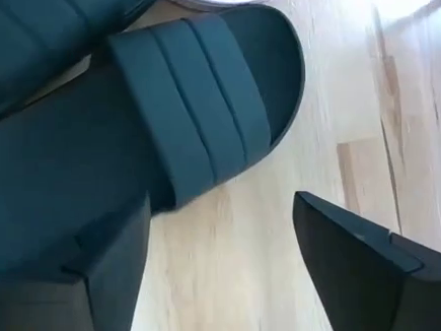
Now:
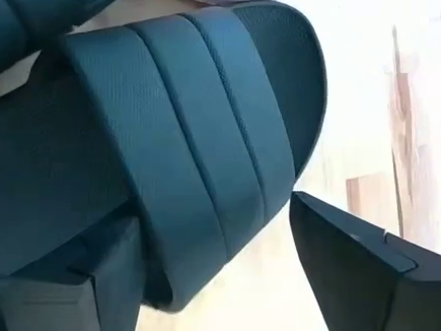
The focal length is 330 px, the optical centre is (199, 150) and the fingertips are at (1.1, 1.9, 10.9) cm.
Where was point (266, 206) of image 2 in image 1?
[245, 154]
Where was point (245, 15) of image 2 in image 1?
[230, 18]
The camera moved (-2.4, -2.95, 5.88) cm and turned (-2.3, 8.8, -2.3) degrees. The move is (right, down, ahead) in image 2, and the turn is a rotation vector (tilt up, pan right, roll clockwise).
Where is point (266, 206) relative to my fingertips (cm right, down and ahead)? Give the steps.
In image 1: (245, 154)
Lens distortion: small
Without the rotation = (245, 154) rotated by (2.3, -8.8, 2.3) degrees = (194, 142)
Disparity in x = 194 − 266 = -72 px
Pixels from centre = 194 − 199 = -5 px
Depth = (focal length × move right − pixels from centre × move ahead) / disparity = (330 × (-2.4) − (-5) × 5.88) / (-72) = (-792 − (-29.4)) / (-72) = -762.6 / (-72) = 10.6 cm
Right of the camera = (x − centre x) × depth / focal length = (266 − 199) × 10.6 / 330 = 2.2 cm
Down from the camera = (y − centre y) × depth / focal length = (206 − 150) × 10.6 / 330 = 1.8 cm
Offset = (right, down, depth) − fingertips = (2.2, 1.8, 10.6) − (1.1, 1.9, 10.9) = (1.1, -0.1, -0.3) cm
Is that point where the fingertips would close? yes
